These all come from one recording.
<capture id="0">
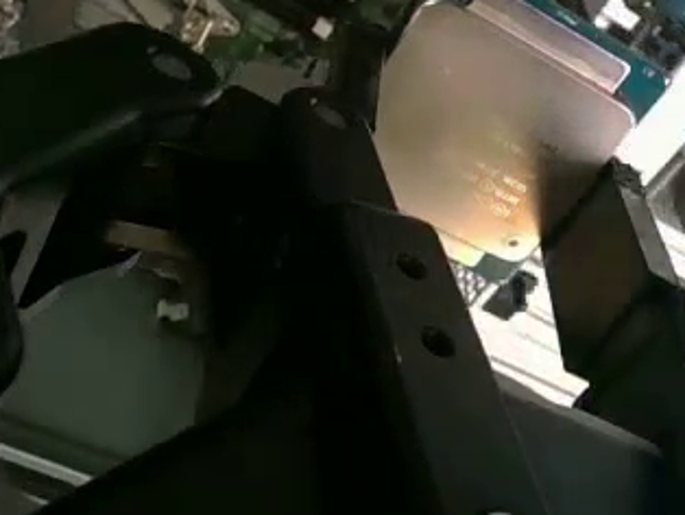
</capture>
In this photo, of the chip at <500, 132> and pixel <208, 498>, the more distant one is the chip at <500, 132>.
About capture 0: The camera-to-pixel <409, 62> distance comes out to 0.133 m.
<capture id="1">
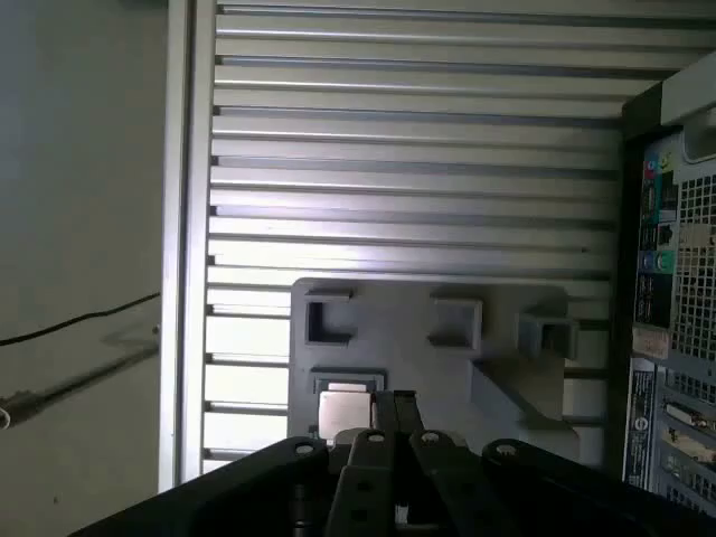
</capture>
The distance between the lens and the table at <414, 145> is 0.348 m.
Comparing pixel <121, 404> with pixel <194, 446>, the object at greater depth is pixel <121, 404>.
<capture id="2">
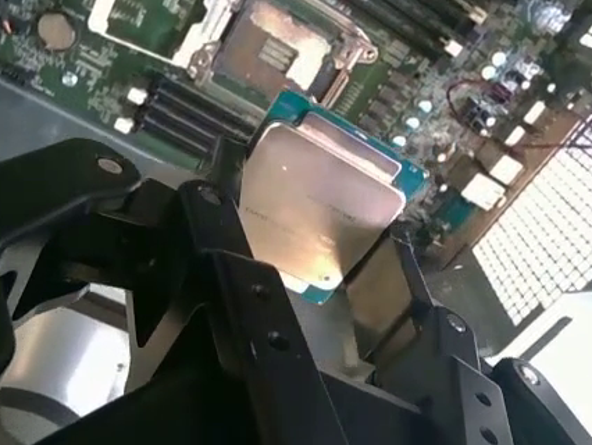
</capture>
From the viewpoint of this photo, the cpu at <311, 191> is 0.139 m away.
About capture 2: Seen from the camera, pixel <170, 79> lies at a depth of 0.323 m.
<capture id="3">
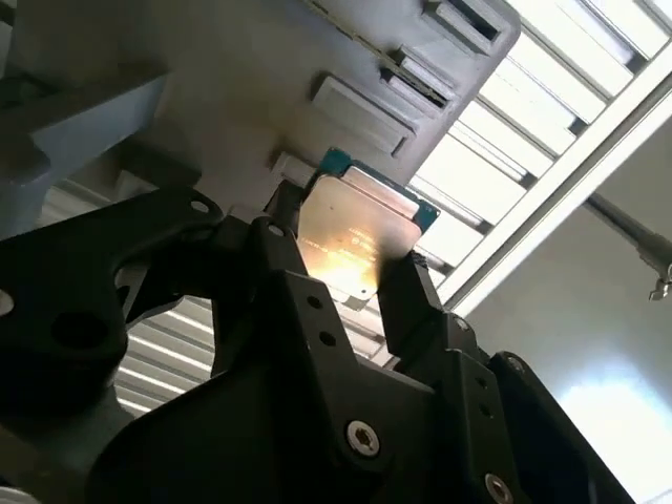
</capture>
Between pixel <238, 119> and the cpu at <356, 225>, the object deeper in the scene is pixel <238, 119>.
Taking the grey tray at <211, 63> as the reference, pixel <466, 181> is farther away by 0.045 m.
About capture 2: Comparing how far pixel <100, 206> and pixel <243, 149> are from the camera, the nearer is pixel <100, 206>.
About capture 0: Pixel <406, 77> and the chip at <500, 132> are 0.018 m apart.
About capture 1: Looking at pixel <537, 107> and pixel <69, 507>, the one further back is pixel <69, 507>.
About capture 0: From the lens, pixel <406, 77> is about 0.134 m away.
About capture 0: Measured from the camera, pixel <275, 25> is 0.370 m away.
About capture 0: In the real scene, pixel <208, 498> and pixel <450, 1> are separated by 0.085 m, point to point.
